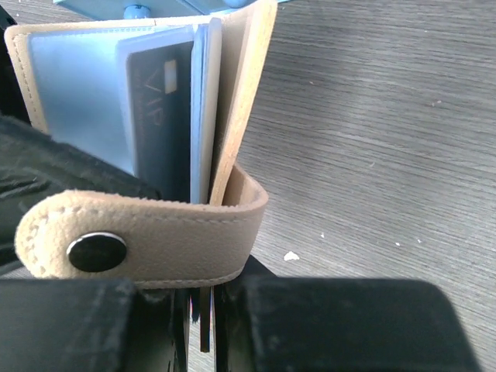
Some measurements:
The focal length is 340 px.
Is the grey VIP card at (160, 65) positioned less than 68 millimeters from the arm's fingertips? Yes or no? no
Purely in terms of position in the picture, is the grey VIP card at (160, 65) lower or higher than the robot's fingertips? higher
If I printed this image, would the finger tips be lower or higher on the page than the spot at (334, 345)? higher
